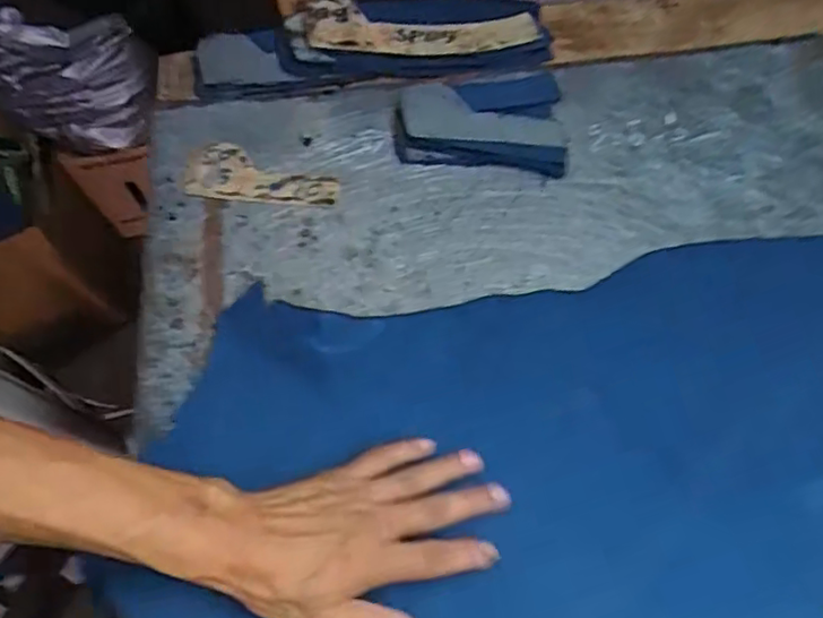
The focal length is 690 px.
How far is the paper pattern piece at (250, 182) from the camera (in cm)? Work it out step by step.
Edges: (186, 170), (339, 182)
Real size ≈ 13.0 cm
Apparent size = √((339 - 186)² + (182 - 170)²) = 153 px
Depth = focal length × real size / apparent size = 690 × 13.0 / 153 = 58.6 cm
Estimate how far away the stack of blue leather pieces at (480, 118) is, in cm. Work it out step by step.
Edges: (393, 132), (564, 132)
Real size ≈ 14.7 cm
Apparent size = 564 - 393 = 171 px
Depth = focal length × real size / apparent size = 690 × 14.7 / 171 = 59.3 cm
